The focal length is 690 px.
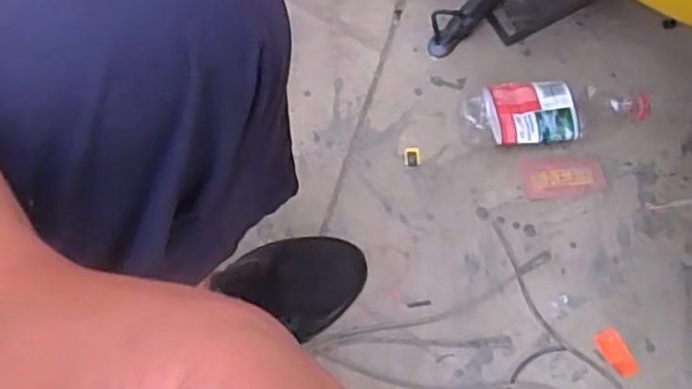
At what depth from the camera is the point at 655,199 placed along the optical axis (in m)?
0.765

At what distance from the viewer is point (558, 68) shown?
32.59 inches

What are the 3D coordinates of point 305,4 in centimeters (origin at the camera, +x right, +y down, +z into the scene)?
(-5.0, -23.5, 85.0)

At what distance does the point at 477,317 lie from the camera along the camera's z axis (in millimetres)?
721

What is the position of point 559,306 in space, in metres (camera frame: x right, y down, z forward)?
(0.225, 0.118, 0.724)

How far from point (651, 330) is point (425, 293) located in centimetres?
23.9

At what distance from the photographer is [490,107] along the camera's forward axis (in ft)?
2.507

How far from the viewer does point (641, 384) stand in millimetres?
695

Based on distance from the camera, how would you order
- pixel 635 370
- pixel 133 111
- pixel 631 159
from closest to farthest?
pixel 133 111, pixel 635 370, pixel 631 159

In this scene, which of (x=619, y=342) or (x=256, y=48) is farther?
(x=619, y=342)

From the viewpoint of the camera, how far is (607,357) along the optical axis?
0.705 meters

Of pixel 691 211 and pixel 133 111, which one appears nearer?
pixel 133 111

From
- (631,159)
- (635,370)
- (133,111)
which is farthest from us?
(631,159)

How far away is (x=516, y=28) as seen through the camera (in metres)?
0.808

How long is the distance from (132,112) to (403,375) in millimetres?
506

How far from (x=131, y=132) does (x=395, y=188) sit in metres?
0.516

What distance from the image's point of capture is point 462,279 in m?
0.734

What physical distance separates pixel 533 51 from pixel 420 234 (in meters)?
0.276

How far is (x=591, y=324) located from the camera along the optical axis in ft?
2.355

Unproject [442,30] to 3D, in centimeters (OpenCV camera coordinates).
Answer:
(11.6, -19.6, 82.1)

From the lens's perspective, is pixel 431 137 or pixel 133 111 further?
pixel 431 137

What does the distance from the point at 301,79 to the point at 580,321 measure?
16.16 inches

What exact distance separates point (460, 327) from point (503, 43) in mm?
345
